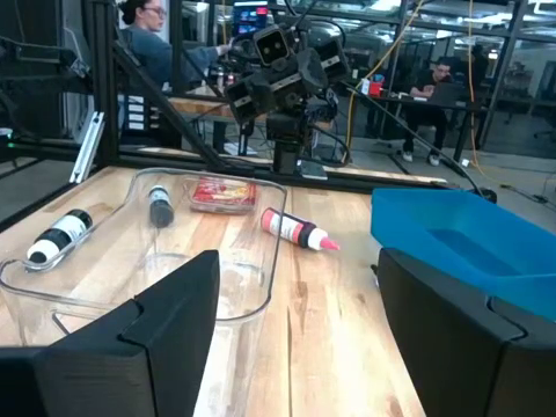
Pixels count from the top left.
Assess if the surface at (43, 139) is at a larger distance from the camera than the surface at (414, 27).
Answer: no
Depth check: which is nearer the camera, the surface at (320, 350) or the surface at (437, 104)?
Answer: the surface at (320, 350)
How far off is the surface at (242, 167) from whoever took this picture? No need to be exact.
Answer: 76 cm
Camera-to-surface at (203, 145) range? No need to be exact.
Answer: 75 cm
